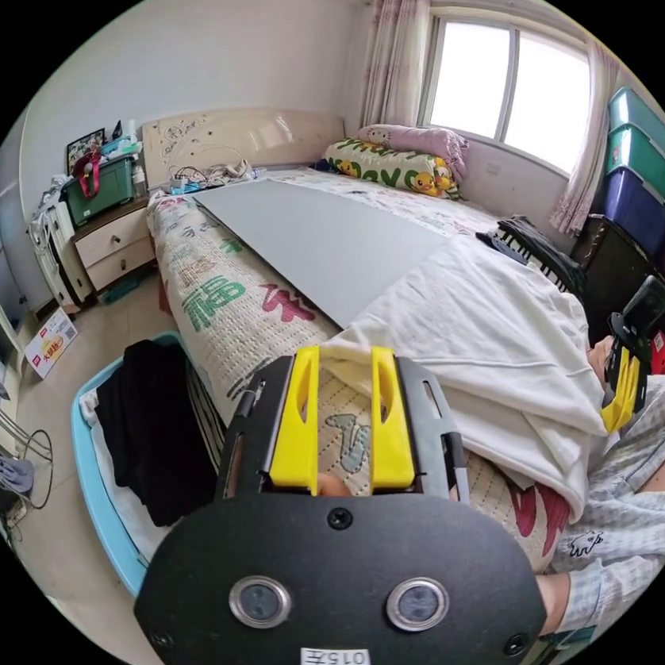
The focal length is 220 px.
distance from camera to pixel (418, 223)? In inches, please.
about 30.6 inches

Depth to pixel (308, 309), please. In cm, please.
about 35.8 centimetres

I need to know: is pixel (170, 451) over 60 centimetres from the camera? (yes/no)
no

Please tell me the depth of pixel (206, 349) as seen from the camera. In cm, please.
about 31.6 centimetres

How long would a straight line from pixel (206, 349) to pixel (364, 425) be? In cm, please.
about 26.2 centimetres

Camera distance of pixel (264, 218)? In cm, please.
about 66.5 centimetres

